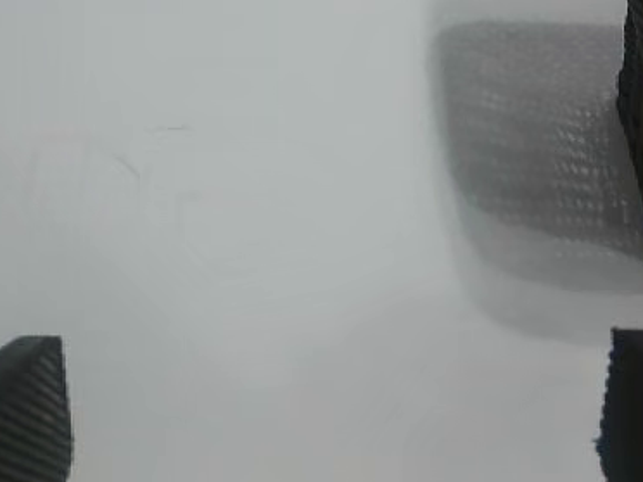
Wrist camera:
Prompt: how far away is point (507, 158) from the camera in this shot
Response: Approx. 45.9 cm

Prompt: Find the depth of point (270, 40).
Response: Approx. 49.8 cm

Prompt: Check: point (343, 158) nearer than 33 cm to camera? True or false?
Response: False

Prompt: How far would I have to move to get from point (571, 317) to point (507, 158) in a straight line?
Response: Approx. 9.5 cm

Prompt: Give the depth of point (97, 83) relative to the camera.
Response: Approx. 47.0 cm

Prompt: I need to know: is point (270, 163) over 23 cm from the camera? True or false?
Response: True

